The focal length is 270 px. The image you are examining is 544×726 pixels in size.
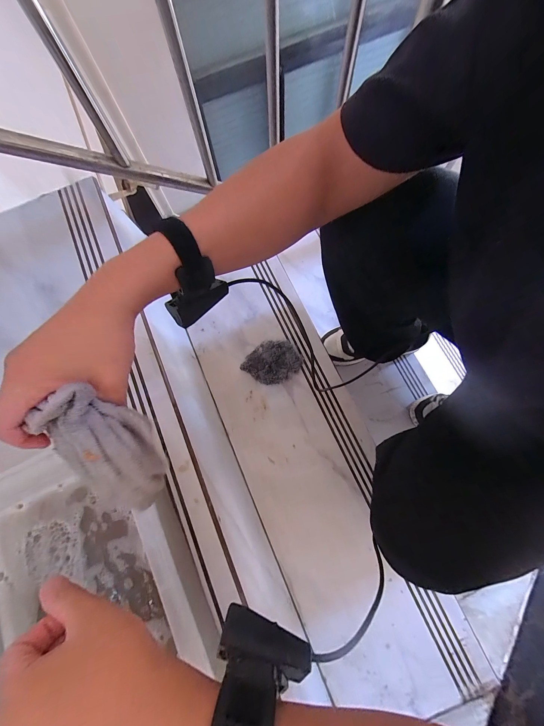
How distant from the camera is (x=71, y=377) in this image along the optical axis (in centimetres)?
21.5

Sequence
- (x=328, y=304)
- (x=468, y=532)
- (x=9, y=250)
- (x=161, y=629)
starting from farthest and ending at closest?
1. (x=328, y=304)
2. (x=9, y=250)
3. (x=468, y=532)
4. (x=161, y=629)

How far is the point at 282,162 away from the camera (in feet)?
0.807

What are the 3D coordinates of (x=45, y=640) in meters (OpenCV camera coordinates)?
(-0.172, 0.211, 0.205)

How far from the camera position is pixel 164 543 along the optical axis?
280mm

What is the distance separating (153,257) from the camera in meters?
0.228

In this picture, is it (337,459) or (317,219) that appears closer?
(317,219)

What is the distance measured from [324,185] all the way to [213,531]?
413 millimetres

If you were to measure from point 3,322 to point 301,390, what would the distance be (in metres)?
0.523

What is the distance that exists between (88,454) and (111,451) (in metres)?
0.016

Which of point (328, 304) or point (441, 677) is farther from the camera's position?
point (328, 304)

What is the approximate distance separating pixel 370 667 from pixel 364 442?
1.217ft

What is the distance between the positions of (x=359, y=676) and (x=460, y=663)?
178 mm

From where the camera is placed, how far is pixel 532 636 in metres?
0.495

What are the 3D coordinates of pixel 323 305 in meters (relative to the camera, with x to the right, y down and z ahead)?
(0.155, -0.171, 0.807)

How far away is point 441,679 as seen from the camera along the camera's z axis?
0.452 metres

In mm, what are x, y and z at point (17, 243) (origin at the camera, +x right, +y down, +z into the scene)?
(-431, -201, 455)

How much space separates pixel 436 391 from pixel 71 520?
0.800m

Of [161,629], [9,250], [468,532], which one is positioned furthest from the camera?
[9,250]

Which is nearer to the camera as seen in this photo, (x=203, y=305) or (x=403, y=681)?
(x=203, y=305)

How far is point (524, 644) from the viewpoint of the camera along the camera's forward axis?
48.8 centimetres

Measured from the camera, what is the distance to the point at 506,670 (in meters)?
0.462

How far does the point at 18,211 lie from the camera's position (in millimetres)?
482
